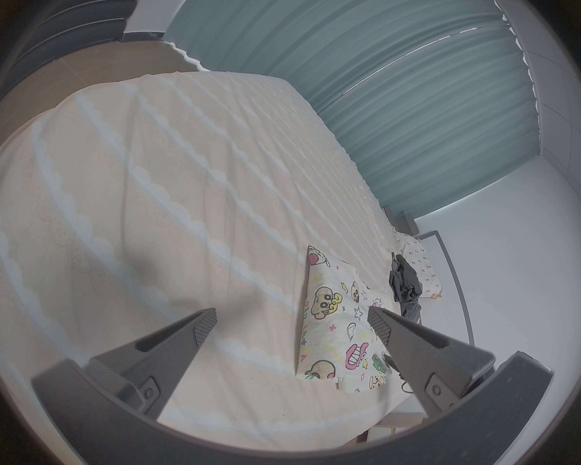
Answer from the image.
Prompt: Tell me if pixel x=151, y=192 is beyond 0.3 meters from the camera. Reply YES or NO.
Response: NO

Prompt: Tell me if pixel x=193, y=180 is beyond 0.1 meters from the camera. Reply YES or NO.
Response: YES

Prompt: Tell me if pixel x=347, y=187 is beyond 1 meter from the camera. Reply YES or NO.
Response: NO

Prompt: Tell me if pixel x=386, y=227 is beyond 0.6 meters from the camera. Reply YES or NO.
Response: YES

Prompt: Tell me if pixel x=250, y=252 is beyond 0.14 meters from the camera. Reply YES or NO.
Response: YES

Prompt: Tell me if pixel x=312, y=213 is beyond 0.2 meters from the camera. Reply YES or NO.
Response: YES

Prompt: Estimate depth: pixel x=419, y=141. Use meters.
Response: 1.111 meters

